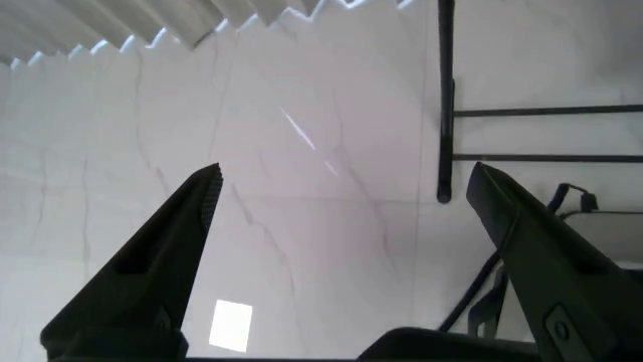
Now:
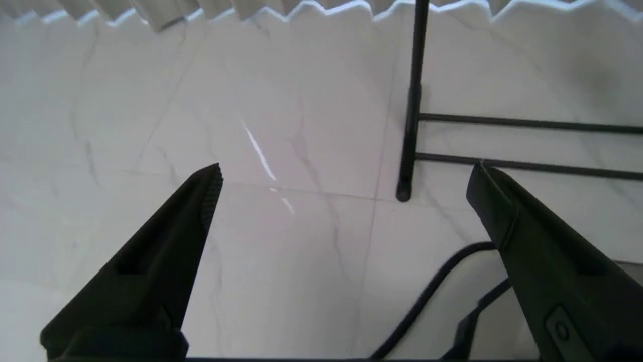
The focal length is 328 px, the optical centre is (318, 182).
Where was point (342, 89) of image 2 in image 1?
[375, 92]
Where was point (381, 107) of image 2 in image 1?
[415, 107]
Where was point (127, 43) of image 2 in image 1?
[166, 64]
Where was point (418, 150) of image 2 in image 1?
[455, 151]
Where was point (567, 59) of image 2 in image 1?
[615, 28]
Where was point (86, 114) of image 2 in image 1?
[149, 141]
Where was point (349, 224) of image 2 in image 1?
[395, 228]
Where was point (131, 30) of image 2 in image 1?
[168, 49]
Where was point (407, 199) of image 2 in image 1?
[448, 201]
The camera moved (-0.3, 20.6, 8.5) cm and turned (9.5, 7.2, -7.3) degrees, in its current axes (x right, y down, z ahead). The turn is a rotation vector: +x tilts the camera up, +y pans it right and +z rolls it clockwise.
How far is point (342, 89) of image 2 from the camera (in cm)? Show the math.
Match in image 1: (375, 92)
Lens distortion: small
Without the rotation = (375, 92) rotated by (-9.5, -7.2, 7.3) degrees = (339, 154)
Shift in y = 154 - 89 = 65 px
Pixels from centre = 154 - 182 = -28 px
Depth = (focal length · move down - pixels from centre · move ahead) / shift = (328 · 20.6 - (-28) · 8.5) / 65 = (6756.8 - (-238)) / 65 = 6994.8 / 65 = 107.6 cm
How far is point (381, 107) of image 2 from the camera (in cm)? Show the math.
Match in image 1: (415, 107)
Lens distortion: small
Without the rotation = (415, 107) rotated by (-9.5, -7.2, 7.3) degrees = (375, 174)
Shift in y = 174 - 107 = 67 px
Pixels from centre = 174 - 182 = -8 px
Depth = (focal length · move down - pixels from centre · move ahead) / shift = (328 · 20.6 - (-8) · 8.5) / 67 = (6756.8 - (-68)) / 67 = 6824.8 / 67 = 101.9 cm
